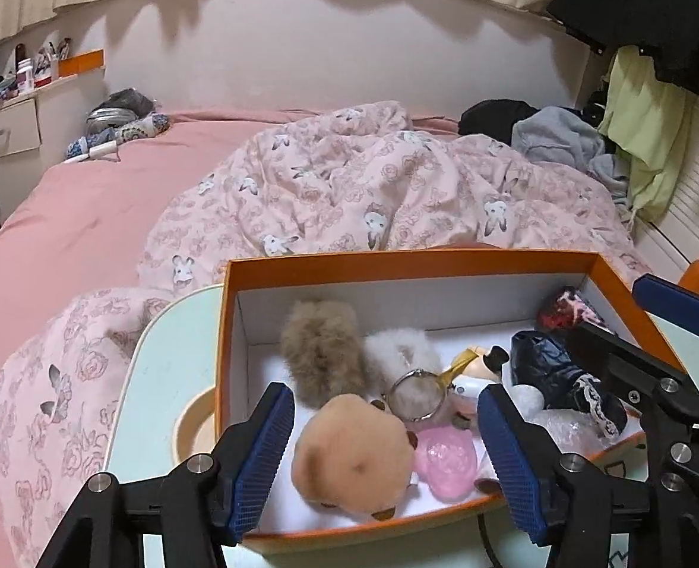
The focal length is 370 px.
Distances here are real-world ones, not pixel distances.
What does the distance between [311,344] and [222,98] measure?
131.0 cm

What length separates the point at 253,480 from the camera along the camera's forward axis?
0.076 m

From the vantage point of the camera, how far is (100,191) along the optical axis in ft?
2.560

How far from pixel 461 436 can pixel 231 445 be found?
13.2 centimetres

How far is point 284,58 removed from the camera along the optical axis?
1090 millimetres

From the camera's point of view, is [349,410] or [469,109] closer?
[349,410]

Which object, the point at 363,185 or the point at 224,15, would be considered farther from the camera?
the point at 224,15

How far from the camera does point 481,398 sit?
0.111 metres

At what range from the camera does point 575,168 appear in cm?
96.8

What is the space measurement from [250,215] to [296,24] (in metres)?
0.829

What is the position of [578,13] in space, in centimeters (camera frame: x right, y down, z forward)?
(70.5, -89.0, 75.8)

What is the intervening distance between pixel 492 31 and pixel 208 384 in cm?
137.7

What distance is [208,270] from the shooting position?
0.552 metres

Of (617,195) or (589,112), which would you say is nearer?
(617,195)

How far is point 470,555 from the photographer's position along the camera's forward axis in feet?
0.441

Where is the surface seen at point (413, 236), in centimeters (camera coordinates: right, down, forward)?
(8.9, -6.7, 50.8)

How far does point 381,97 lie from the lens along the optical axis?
1.196 metres
